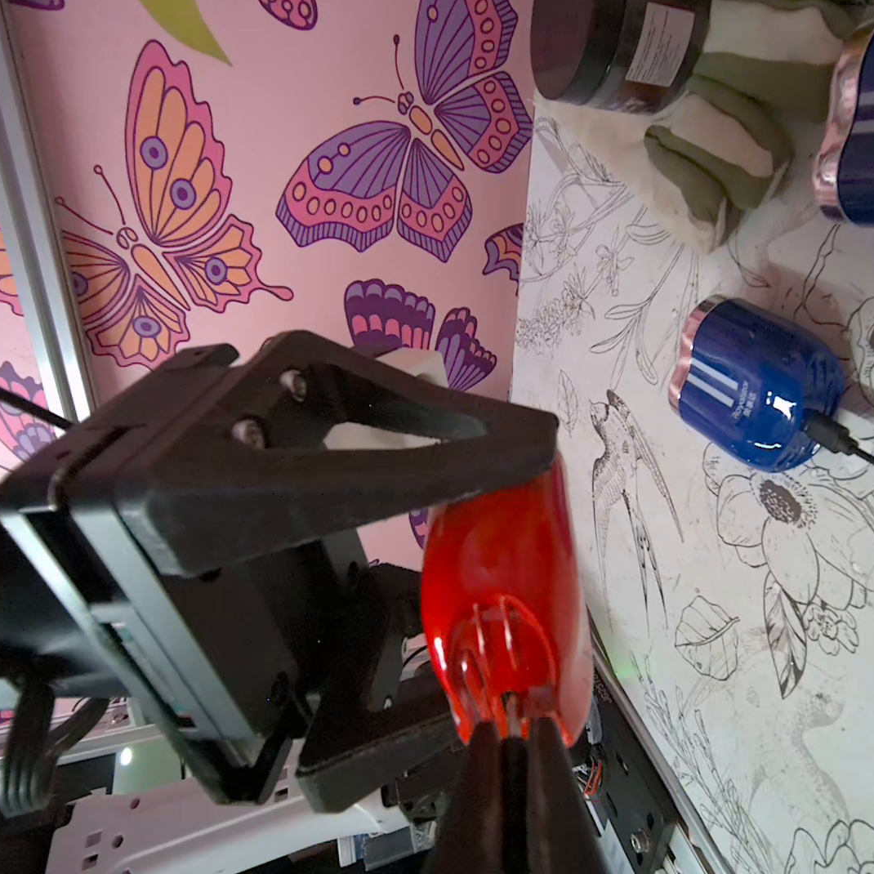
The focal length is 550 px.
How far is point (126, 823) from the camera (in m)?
0.321
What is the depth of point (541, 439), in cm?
11.4
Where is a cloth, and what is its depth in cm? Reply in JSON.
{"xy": [702, 158], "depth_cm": 25.1}
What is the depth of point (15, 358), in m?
0.482
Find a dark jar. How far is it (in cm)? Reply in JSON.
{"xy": [621, 15], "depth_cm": 23.5}
